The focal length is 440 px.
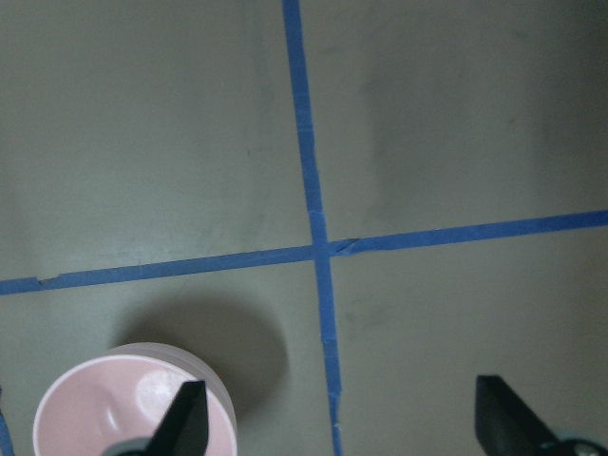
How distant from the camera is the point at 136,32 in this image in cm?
25.8

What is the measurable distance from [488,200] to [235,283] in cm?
16.9

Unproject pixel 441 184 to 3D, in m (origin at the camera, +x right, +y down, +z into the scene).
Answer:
(0.084, -0.028, 0.273)

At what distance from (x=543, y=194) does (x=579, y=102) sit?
5.7 centimetres

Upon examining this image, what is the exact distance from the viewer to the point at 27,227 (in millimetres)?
285

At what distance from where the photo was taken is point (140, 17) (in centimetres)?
25.6

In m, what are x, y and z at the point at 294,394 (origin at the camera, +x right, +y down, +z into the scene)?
(-0.007, 0.114, 0.305)

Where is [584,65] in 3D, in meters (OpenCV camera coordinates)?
(0.163, -0.096, 0.256)

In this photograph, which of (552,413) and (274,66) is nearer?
(274,66)

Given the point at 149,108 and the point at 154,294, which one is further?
the point at 154,294

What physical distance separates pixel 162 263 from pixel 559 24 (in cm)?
27.9

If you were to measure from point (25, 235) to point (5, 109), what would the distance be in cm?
7.9

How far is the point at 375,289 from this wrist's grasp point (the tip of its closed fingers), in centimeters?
13.3

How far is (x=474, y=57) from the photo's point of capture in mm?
256

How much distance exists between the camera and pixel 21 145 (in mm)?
274

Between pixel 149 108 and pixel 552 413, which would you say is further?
pixel 552 413

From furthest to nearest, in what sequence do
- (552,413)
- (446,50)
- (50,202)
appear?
(552,413)
(50,202)
(446,50)

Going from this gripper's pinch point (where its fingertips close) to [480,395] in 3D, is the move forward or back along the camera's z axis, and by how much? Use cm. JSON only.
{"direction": "back", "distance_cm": 1.9}

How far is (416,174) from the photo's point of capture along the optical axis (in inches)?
10.69

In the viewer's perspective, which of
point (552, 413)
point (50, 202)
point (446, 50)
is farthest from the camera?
point (552, 413)

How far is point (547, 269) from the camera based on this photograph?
0.282 metres

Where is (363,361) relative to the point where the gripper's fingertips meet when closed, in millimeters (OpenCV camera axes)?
(27, 32, 139)

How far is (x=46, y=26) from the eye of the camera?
0.846 ft

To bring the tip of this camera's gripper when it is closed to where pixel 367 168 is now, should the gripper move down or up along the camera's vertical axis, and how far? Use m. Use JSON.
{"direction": "up", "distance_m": 0.095}

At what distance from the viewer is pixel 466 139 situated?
0.266 meters

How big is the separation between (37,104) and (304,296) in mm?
204

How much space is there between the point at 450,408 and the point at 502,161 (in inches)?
6.71
